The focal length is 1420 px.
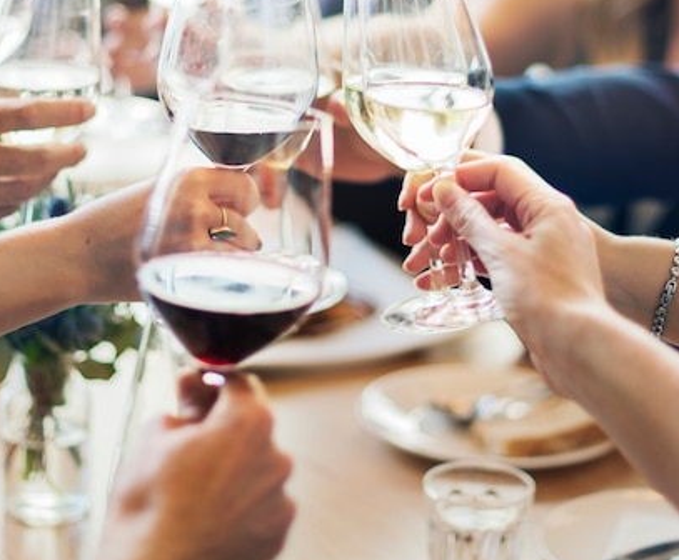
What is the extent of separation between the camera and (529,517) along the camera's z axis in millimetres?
1231

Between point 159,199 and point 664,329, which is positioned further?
point 664,329

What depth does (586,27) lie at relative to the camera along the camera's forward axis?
2462 mm

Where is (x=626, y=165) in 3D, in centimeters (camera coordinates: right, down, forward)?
(38, -15, 188)

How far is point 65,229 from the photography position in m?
1.06

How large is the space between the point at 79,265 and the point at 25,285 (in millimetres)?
42

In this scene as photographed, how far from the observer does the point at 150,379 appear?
1437mm

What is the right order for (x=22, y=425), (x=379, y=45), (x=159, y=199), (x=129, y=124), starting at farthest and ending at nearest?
(x=129, y=124)
(x=22, y=425)
(x=379, y=45)
(x=159, y=199)

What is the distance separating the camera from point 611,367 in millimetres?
761

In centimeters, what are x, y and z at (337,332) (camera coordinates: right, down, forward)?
(0, 6, 158)

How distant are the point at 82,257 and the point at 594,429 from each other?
53cm

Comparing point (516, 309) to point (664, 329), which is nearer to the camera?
point (516, 309)

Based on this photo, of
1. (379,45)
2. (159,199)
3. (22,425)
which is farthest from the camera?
(22,425)

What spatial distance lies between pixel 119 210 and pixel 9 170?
0.72 feet

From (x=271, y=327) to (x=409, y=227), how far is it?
0.36 m

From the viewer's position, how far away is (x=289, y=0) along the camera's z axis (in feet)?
3.65

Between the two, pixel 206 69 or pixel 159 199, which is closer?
pixel 159 199

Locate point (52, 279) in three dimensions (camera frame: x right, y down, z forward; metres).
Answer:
(-0.21, 0.00, 1.06)

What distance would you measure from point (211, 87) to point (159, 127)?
1.07 metres

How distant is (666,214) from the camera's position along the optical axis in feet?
7.06

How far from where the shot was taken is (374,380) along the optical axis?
1510mm

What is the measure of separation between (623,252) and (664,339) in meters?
0.08

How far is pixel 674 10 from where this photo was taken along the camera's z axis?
245 centimetres
